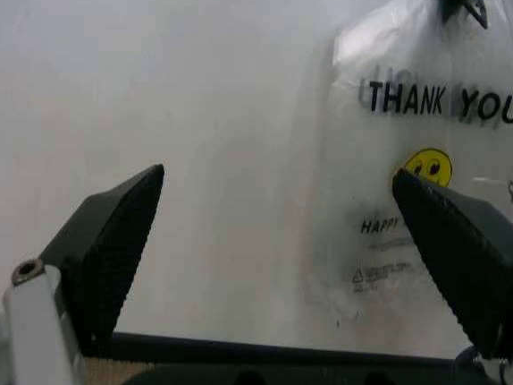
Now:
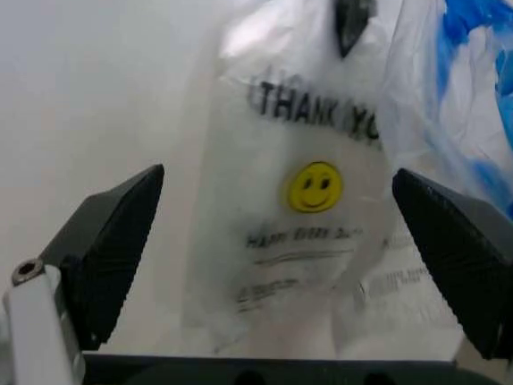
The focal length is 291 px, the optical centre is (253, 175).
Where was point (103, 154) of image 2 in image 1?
[231, 161]
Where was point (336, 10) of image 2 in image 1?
[442, 1]
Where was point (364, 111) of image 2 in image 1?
[475, 93]
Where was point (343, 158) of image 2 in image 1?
[453, 143]
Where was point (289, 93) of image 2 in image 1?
[397, 88]
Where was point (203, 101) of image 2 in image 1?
[312, 106]
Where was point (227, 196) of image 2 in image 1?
[342, 187]
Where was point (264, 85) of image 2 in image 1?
[372, 84]
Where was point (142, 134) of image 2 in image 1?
[262, 141]
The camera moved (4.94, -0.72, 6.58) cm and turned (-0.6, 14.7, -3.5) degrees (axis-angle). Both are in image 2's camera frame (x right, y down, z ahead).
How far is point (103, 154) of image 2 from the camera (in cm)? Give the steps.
In image 1: (231, 161)
Lens distortion: small
With the camera's turn undone = (231, 161) rotated by (0.6, -14.7, 3.5) degrees = (154, 153)
Parallax in x = 154 - 103 = 51 px
Pixels from centre = 154 - 253 = -99 px
Depth = (focal length · move right - pixels from centre · move ahead) / parallax = (291 · 4.94 - (-99) · 6.58) / 51 = (1437.54 - (-651.42)) / 51 = 2088.96 / 51 = 41.0 cm
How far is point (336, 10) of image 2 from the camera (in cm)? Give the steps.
In image 1: (442, 1)
Lens distortion: small, but non-square pixels can throw off triangulation
Estimated depth ≈ 36.8 cm
